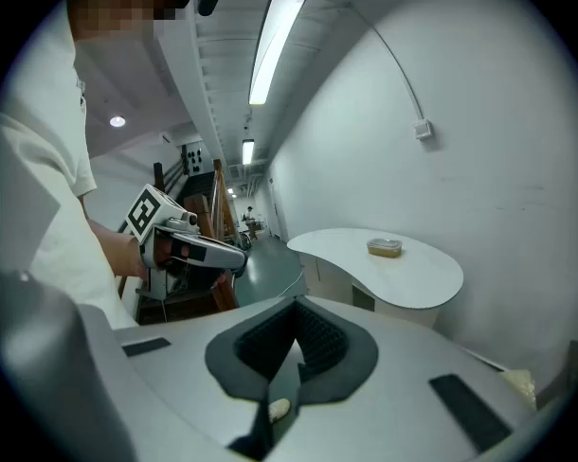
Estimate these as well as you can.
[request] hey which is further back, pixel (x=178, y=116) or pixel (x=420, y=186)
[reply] pixel (x=178, y=116)
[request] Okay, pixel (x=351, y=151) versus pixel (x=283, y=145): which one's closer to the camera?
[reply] pixel (x=351, y=151)
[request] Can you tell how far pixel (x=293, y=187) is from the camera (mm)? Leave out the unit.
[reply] 2265
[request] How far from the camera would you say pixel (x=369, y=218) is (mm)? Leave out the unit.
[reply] 1009
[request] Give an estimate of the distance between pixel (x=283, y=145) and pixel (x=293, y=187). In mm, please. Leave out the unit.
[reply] 772
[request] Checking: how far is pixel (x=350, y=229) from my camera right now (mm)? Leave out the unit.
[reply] 1145
